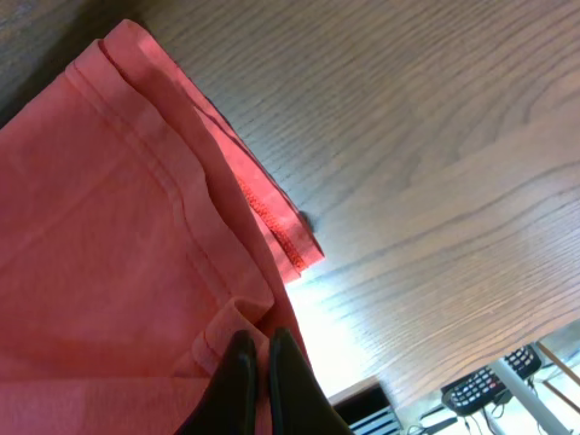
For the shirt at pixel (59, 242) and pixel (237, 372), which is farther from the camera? the shirt at pixel (59, 242)
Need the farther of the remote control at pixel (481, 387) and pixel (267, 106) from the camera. the remote control at pixel (481, 387)
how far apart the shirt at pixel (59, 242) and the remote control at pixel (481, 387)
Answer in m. 1.776 metres
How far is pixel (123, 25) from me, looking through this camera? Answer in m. 0.163 metres
